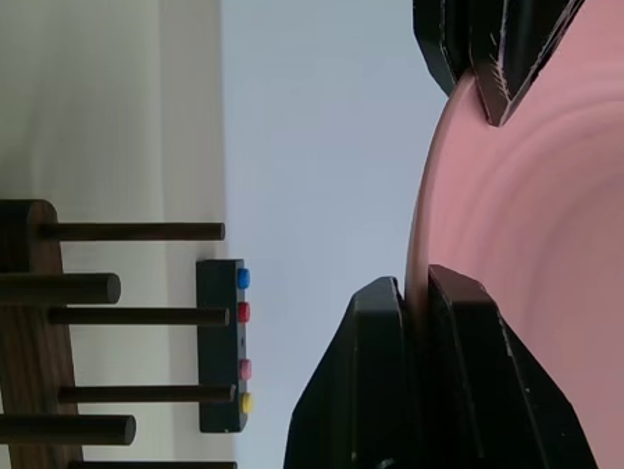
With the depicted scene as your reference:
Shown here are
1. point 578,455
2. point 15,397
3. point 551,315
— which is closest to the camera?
point 578,455

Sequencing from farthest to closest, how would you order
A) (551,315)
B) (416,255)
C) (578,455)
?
(551,315) → (416,255) → (578,455)

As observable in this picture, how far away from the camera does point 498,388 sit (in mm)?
64

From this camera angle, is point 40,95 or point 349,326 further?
point 40,95

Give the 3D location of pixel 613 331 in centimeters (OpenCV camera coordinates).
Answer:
(7.0, 2.2, 12.0)

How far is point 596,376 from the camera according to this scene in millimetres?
115

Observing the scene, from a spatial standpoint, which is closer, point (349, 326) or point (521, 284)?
point (349, 326)

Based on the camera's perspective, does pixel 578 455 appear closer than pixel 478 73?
Yes

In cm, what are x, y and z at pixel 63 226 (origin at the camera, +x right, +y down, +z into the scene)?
(-10.6, -0.3, 24.3)

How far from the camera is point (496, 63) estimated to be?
0.312ft

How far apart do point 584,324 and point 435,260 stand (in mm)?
41

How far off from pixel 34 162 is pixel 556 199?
0.740 feet

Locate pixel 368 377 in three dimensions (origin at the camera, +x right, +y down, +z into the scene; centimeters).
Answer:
(0.7, 1.7, 6.5)

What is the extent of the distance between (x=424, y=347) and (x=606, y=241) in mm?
78

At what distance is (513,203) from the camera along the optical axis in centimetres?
12.8

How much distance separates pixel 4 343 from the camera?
0.770 ft

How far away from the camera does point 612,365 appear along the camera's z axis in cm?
11.7

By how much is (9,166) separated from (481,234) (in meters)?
0.205

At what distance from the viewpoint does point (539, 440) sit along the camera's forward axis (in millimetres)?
59

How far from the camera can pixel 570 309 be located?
121 mm

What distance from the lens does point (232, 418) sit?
52.3 cm

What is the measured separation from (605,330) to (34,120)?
0.248m

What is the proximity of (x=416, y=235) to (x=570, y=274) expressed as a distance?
0.058 metres
